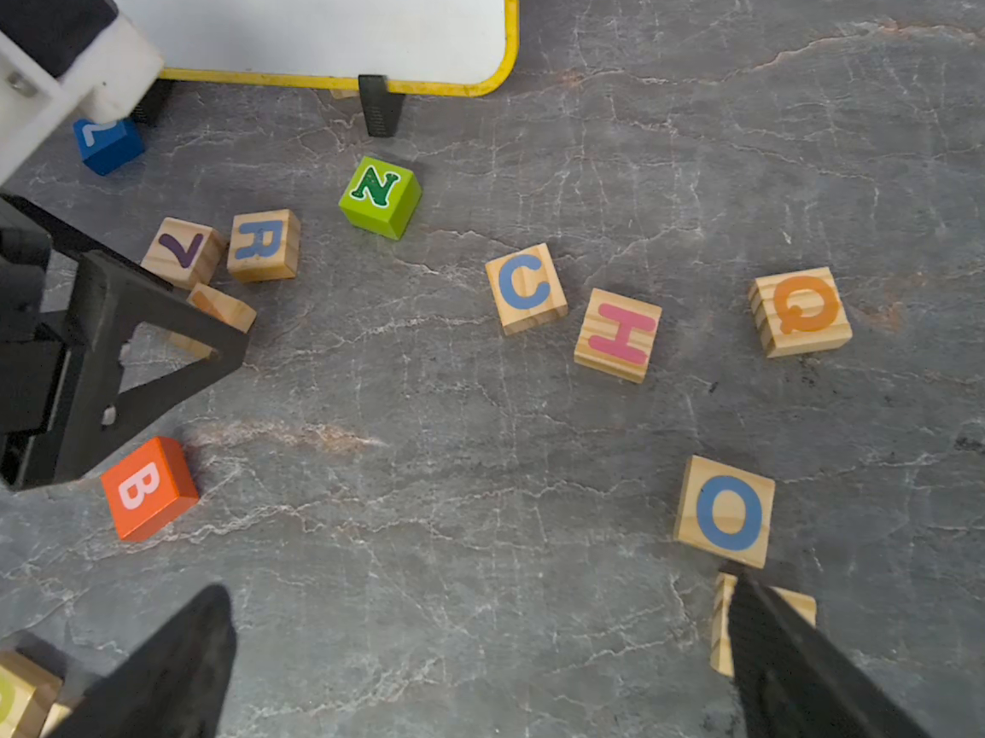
up/down move to align with the blue cube located at column 107, row 142 (tool frame): 16 millimetres up
jaw tips to the block located at column 795, row 302 forward along the approach axis: 148 millimetres
tool tip to the blue cube located at column 107, row 142 along axis: 258 millimetres
left or right from the gripper to the blue cube located at column 107, row 142: Left
